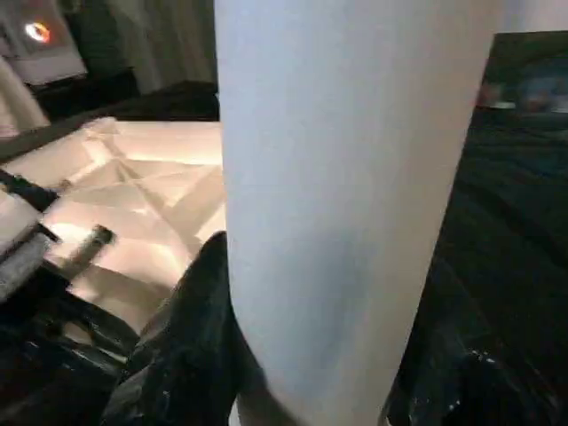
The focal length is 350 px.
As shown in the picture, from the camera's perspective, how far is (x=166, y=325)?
66 millimetres

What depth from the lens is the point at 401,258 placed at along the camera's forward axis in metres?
0.062

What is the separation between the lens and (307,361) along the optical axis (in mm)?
69

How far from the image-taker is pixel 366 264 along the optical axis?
0.060 metres

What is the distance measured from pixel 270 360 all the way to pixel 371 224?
0.119 feet

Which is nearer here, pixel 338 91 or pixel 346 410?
pixel 338 91

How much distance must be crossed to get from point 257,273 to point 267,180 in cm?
1.9

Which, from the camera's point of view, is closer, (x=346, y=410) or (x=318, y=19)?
(x=318, y=19)

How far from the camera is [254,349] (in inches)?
2.87

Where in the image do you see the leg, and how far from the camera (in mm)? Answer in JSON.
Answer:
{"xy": [354, 177], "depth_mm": 53}

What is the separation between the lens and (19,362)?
211 millimetres

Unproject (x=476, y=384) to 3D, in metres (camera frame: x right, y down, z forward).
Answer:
(0.033, 0.029, 0.060)

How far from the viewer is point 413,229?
0.061 meters

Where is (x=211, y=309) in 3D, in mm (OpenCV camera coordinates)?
(-15, 19, 70)

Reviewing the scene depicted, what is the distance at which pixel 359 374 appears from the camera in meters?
0.072

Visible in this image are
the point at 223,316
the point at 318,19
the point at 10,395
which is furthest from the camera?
the point at 10,395
